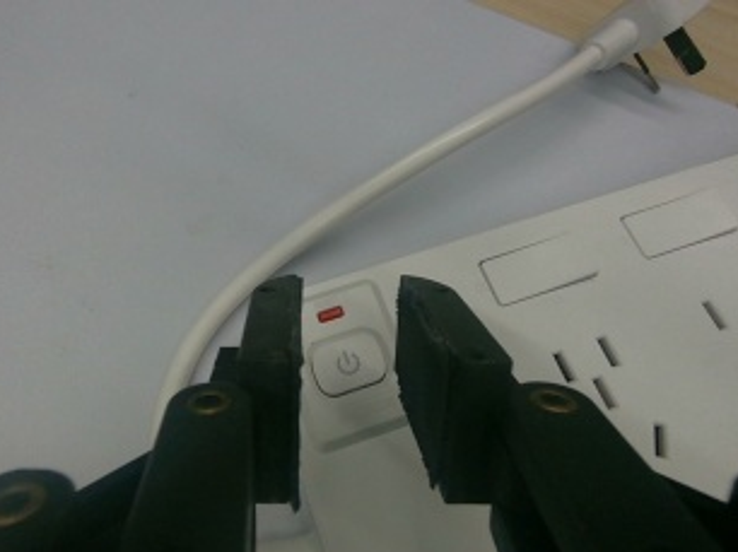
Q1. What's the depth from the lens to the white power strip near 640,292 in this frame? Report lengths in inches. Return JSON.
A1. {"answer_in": 5.4}

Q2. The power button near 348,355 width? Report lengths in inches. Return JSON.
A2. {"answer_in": 0.7}

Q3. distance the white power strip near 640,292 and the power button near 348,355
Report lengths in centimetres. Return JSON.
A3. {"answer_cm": 7.9}

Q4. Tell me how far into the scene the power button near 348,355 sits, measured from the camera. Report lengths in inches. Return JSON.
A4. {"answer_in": 5.2}

